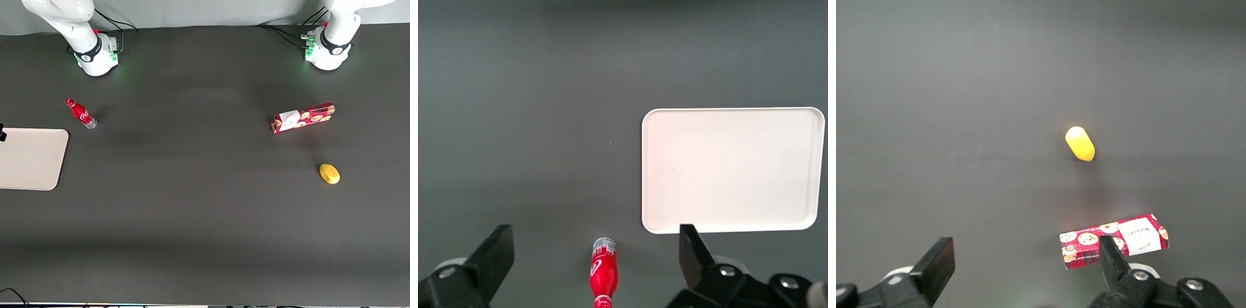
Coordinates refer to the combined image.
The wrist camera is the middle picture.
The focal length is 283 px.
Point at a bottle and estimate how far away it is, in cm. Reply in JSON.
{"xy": [603, 271], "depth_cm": 51.2}
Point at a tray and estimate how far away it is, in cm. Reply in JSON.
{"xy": [732, 168], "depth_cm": 59.9}
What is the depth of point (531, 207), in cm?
60.3
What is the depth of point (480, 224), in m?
0.605
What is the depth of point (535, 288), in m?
0.628
